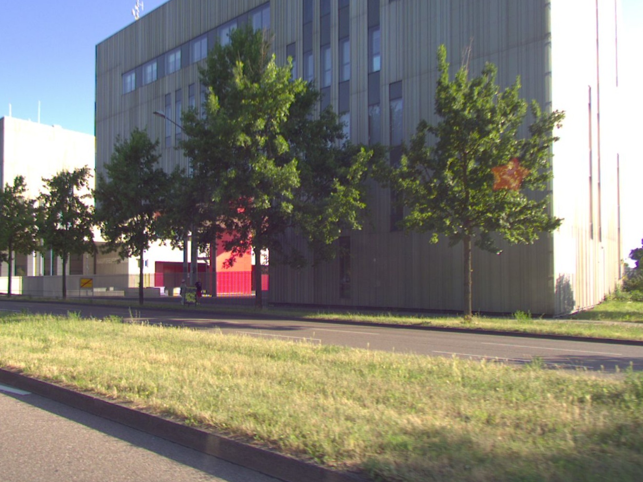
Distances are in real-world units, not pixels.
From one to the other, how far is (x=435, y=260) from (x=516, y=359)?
16.3m

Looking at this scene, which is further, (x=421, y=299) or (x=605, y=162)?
(x=605, y=162)

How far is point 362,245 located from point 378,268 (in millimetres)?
1604

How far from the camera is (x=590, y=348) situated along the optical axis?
13.4 m

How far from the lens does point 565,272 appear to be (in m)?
25.0

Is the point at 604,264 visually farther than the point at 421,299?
Yes

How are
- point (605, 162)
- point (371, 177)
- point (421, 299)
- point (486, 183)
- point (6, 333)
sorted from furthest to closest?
point (605, 162)
point (421, 299)
point (371, 177)
point (486, 183)
point (6, 333)

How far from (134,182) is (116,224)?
3046mm

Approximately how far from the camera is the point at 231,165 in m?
21.7

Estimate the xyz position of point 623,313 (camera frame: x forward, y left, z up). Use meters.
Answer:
(25.15, -13.28, -3.20)

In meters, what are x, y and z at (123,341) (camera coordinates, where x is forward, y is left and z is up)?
(9.80, 3.91, -1.94)

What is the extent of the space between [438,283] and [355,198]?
308 inches

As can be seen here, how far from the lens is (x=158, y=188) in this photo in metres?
31.5

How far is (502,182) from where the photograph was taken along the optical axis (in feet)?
59.4

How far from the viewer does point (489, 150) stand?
1891cm

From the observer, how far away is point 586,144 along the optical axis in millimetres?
29995

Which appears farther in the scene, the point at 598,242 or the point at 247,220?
the point at 598,242

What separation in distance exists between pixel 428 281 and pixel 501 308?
3.63m

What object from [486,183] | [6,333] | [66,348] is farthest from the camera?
[486,183]

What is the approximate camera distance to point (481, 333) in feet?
56.1

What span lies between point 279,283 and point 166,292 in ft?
38.6

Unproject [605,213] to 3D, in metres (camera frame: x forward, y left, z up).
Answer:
(33.74, -16.68, 1.53)

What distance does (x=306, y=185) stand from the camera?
24.0m
